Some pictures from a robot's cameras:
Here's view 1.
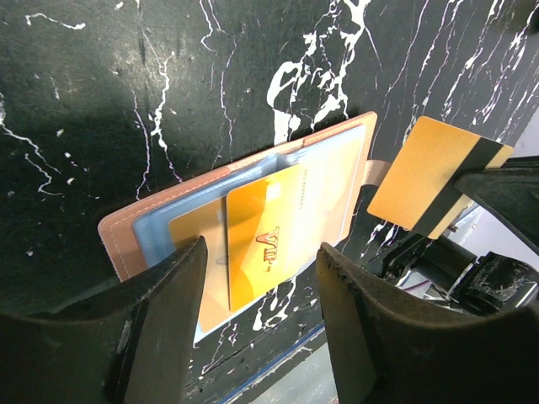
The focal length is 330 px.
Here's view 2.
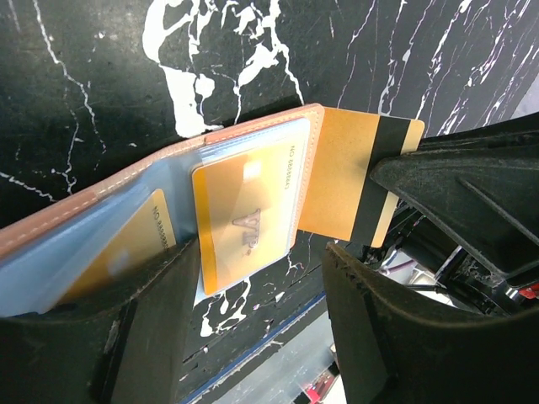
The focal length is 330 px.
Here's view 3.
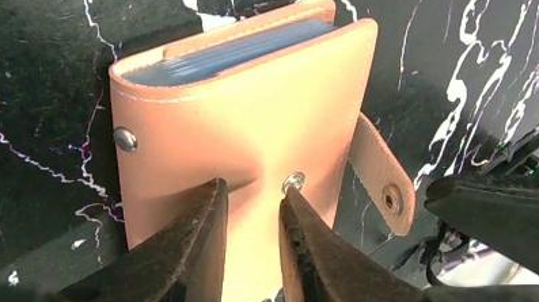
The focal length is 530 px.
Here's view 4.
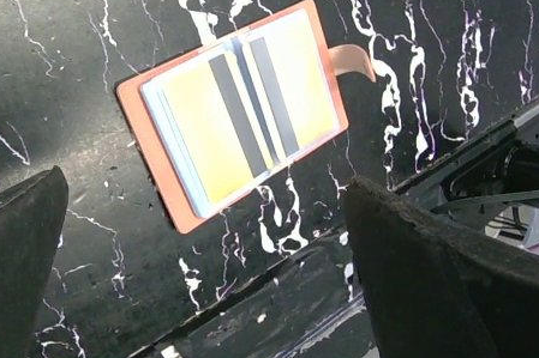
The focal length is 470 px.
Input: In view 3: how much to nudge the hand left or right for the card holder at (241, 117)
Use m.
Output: 0.002 to the left
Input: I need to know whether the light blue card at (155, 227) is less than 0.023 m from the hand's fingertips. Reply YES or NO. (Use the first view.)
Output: NO.
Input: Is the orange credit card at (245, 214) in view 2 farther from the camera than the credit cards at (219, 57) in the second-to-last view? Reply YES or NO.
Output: YES.
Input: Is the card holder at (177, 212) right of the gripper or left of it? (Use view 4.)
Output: left
